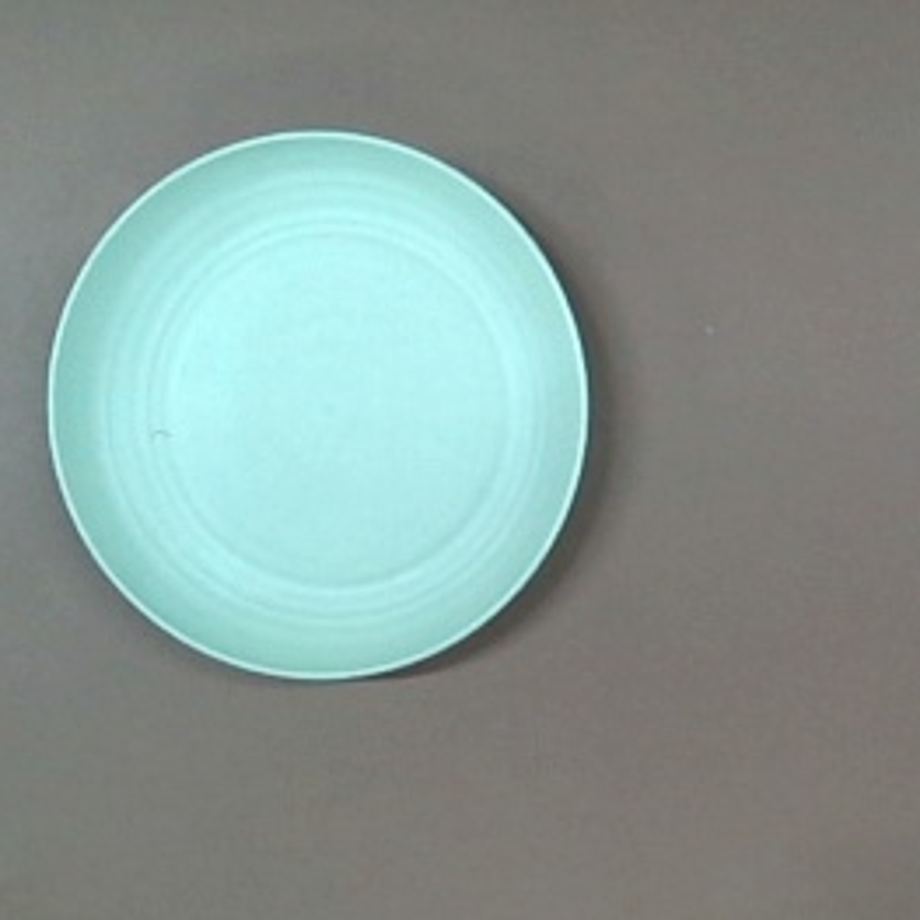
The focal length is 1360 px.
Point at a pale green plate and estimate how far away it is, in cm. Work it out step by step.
Position in the image: (323, 390)
Opposite edges: (318, 134), (318, 676)
Span in the image = 676 - 134 = 542 px
Physical span ~ 22.7 cm
Depth = focal length * physical span / span in the image = 1360 * 22.7 / 542 = 57.0 cm
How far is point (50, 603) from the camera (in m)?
0.593
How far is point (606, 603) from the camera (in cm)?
58.1
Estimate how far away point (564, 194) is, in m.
0.575
